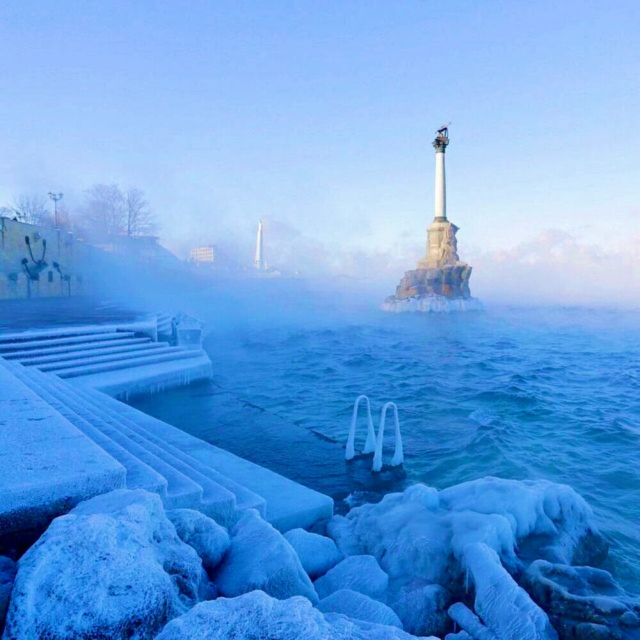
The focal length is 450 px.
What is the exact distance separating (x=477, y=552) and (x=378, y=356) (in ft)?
54.2

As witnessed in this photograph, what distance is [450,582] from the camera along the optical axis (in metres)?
3.35

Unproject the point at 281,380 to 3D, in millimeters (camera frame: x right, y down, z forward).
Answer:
(-1184, 1849, 13672)

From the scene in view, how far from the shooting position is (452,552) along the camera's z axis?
3.55 meters

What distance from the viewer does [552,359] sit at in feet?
66.0

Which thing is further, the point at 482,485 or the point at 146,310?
the point at 146,310

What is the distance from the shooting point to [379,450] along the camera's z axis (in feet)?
21.7

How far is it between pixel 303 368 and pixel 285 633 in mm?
14390

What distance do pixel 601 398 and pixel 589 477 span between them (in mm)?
6441

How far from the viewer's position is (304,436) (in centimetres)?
800

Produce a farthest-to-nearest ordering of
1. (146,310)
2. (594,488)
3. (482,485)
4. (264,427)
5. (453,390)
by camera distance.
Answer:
1. (146,310)
2. (453,390)
3. (264,427)
4. (594,488)
5. (482,485)

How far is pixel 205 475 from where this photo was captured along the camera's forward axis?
4.33m

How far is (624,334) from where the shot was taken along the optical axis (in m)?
31.9

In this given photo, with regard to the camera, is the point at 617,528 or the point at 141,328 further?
the point at 141,328

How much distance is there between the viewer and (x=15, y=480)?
106 inches

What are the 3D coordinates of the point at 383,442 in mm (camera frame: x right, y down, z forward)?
(1155, 2222, 8109)

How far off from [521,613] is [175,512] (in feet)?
7.27

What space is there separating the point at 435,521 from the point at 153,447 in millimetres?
3077

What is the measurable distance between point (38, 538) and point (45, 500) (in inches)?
9.1

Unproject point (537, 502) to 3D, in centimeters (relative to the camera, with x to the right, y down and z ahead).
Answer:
(213, 178, 438)

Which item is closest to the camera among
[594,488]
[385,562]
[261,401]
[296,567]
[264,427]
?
[296,567]

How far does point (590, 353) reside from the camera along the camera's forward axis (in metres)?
22.2

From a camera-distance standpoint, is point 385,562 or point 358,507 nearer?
point 385,562
